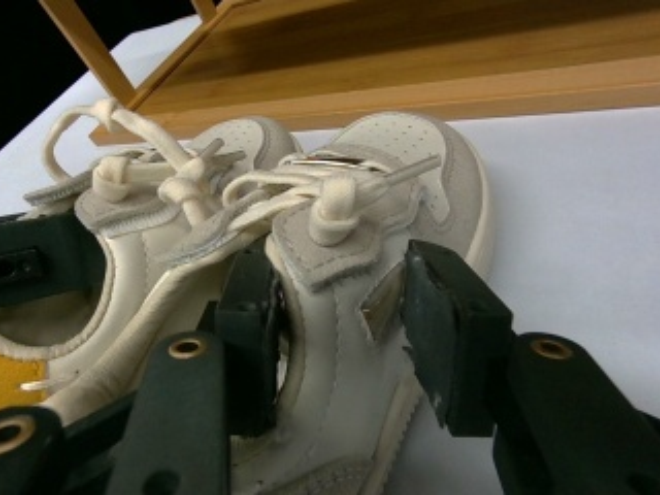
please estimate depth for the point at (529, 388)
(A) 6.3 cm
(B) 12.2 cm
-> (A)
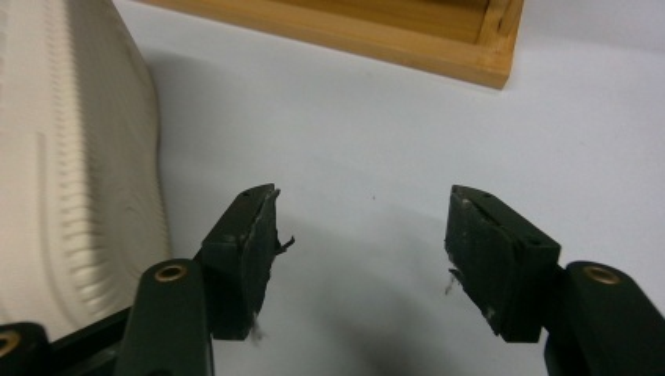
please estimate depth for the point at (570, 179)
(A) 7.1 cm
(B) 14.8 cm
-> (B)
